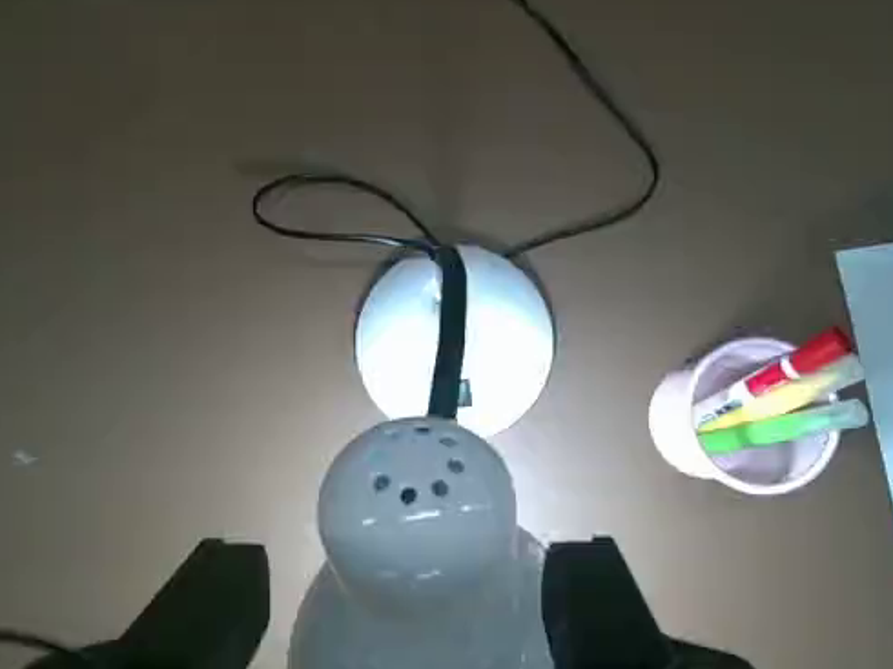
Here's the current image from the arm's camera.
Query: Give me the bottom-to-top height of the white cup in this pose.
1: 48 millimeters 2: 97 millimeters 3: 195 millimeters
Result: 2
